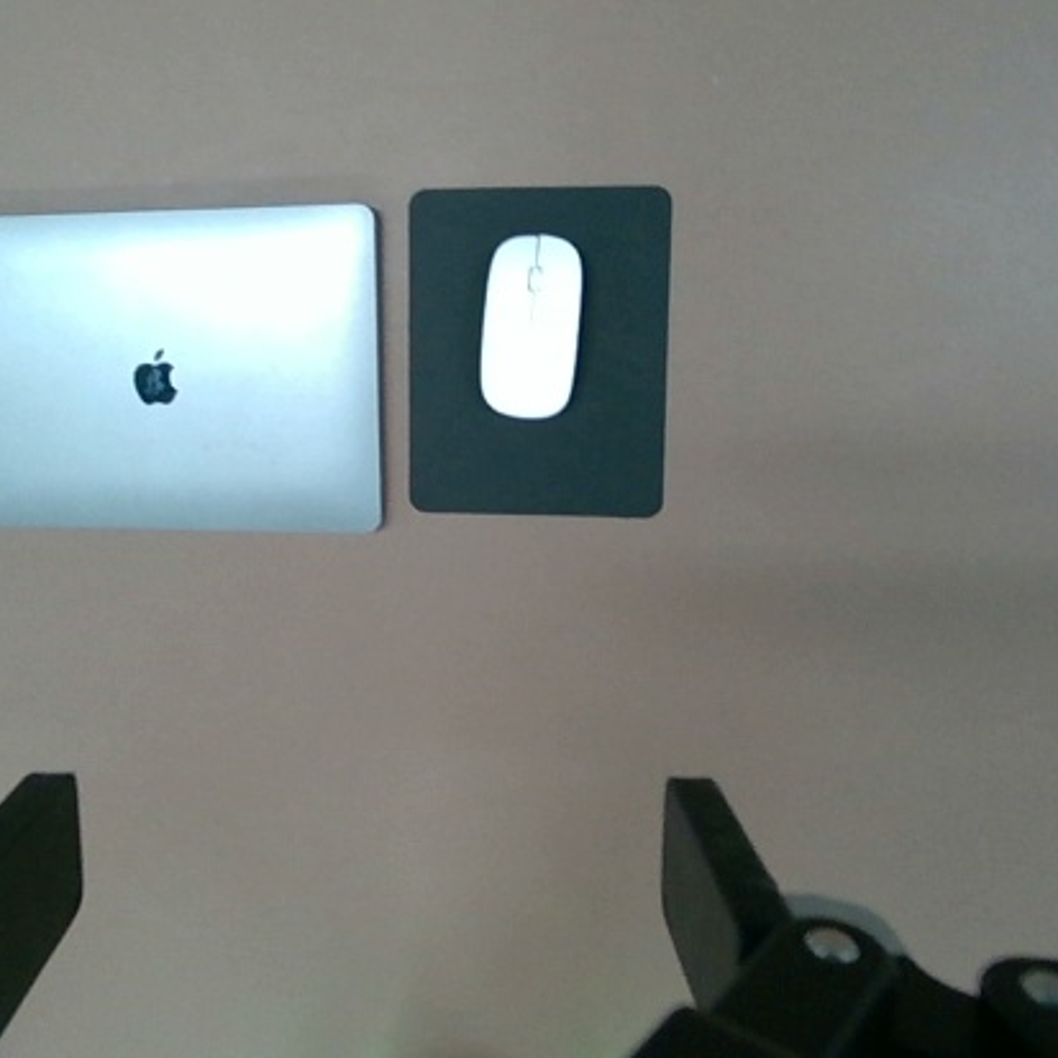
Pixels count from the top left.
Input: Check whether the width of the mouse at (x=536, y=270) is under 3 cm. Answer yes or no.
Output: no
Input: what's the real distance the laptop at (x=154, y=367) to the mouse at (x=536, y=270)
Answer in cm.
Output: approx 25.8 cm
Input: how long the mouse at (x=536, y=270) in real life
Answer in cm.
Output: Maybe 11.6 cm.
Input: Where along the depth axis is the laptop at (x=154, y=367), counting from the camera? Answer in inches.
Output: 25.9 in or so.
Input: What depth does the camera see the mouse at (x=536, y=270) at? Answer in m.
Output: 0.612 m.
